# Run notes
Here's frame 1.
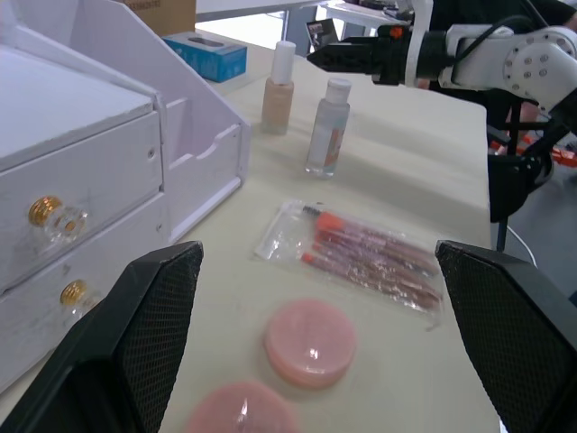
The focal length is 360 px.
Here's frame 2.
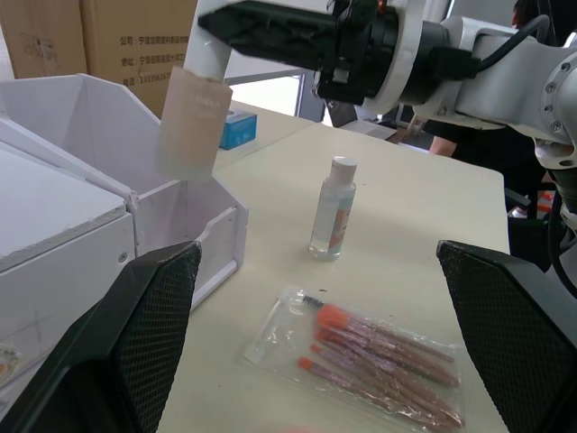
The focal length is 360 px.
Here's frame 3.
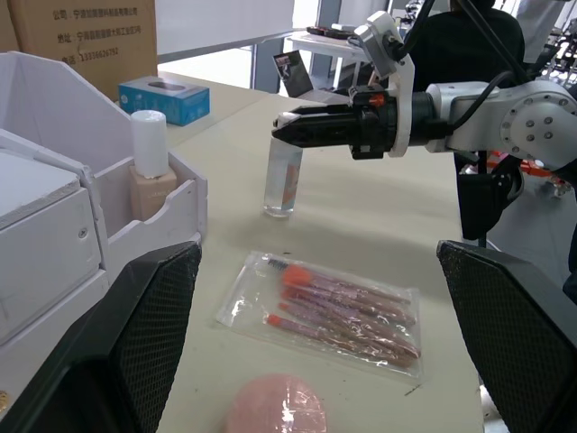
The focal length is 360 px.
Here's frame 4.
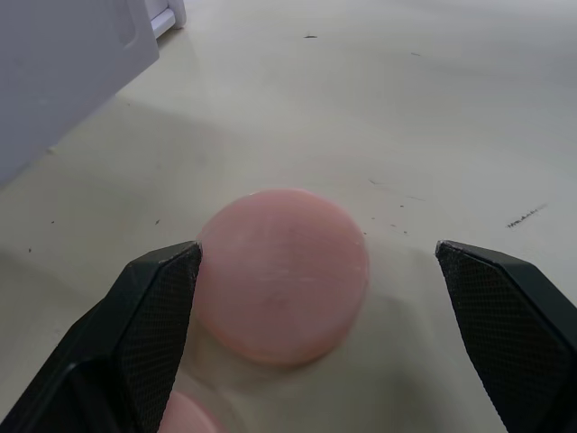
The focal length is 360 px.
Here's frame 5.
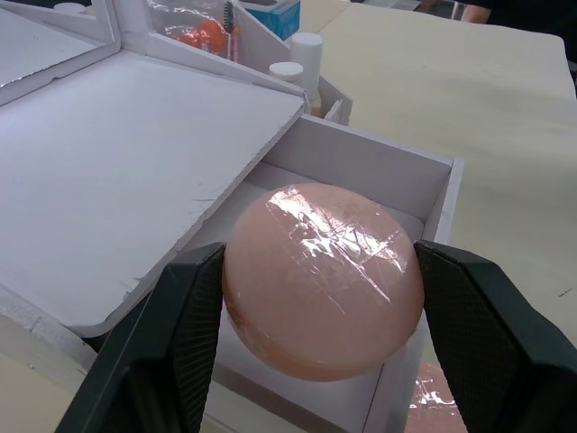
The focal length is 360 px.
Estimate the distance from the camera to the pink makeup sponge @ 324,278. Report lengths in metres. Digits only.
0.090

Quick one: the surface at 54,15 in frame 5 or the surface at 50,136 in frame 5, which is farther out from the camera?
surface at 54,15 in frame 5

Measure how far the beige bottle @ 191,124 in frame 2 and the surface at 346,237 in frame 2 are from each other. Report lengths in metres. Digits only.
0.238

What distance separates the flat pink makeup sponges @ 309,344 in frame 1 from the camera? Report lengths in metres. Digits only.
0.218

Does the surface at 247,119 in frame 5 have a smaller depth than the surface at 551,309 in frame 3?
no

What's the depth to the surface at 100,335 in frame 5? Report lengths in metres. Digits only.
0.098

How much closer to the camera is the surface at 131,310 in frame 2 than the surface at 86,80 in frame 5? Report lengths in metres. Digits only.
0.137

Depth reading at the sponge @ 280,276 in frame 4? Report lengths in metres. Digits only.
0.101

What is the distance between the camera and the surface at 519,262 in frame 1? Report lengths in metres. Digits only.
0.074

